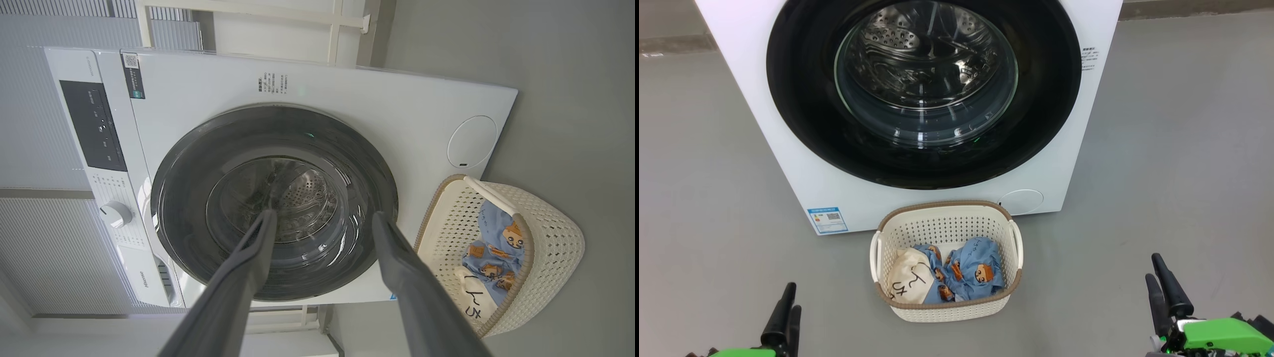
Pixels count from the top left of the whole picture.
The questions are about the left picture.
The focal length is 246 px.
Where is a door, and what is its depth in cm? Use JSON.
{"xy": [188, 163], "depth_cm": 38.7}
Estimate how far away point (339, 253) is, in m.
0.554
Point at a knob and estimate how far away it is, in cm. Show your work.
Position in the image: (115, 213)
Endpoints: (104, 222), (127, 206)
Span in the image = sqrt((127 - 104)**2 + (222 - 206)**2) = 28 px
True span ~ 5.1 cm
Distance from the camera = focal length * true span / span in the image = 246 * 5.1 / 28 = 44.8 cm
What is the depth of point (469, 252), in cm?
49.8
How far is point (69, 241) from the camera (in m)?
1.376
